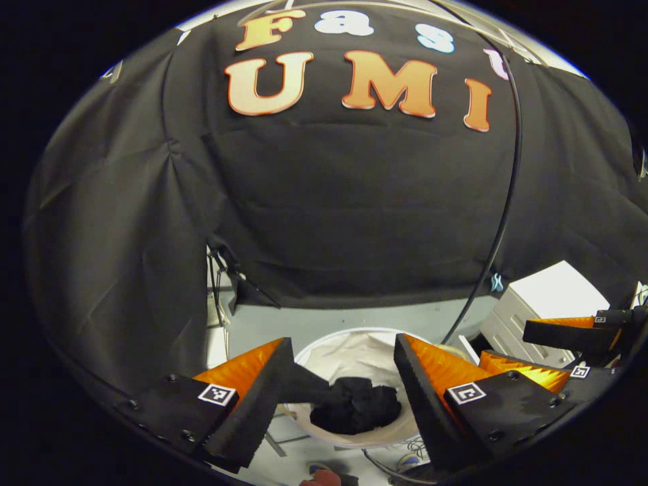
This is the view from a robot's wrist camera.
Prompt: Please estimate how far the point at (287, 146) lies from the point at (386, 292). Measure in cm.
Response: 86.8

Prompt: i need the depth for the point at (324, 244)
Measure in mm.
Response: 836

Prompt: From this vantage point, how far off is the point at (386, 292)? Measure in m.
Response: 1.029

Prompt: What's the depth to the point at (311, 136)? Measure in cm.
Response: 59.8

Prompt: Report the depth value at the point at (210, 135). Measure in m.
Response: 0.616

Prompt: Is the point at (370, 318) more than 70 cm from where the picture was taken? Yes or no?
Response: Yes.

